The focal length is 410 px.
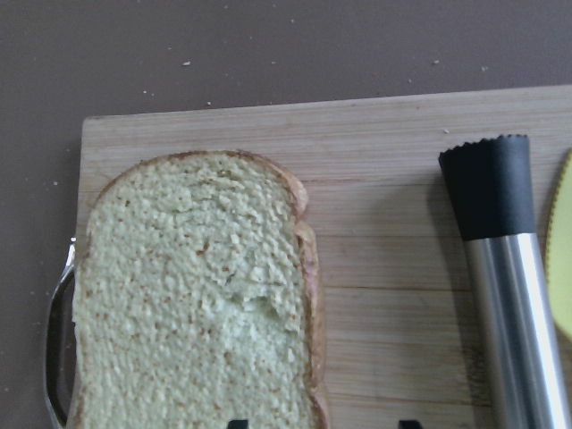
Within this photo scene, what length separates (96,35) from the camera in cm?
24.7

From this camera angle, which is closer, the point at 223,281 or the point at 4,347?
the point at 223,281

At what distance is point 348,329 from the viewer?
182 mm

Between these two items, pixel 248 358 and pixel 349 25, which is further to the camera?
pixel 349 25

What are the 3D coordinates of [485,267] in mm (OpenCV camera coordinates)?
(73, 20, 153)

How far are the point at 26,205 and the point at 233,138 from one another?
138 mm

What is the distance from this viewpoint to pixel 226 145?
0.20m

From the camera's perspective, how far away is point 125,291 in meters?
0.18

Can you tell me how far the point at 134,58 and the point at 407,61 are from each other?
0.501 feet

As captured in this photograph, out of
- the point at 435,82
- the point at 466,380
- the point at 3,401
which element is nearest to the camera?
the point at 466,380

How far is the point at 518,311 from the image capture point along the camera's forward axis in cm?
14.8

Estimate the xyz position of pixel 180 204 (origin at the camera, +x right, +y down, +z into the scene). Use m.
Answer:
(-0.048, -0.004, 0.184)

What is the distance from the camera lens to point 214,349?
17.4 cm

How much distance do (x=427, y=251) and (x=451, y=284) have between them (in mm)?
17

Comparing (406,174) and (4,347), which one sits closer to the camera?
(406,174)

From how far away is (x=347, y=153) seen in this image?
191 millimetres

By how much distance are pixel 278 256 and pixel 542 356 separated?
0.10 m

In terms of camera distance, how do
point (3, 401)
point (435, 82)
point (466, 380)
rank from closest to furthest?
point (466, 380), point (435, 82), point (3, 401)

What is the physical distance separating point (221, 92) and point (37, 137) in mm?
117

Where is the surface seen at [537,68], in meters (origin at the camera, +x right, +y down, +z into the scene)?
(0.117, -0.068, 0.193)

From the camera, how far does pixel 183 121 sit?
209 mm

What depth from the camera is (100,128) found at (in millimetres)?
218

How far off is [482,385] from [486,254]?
5.8 centimetres
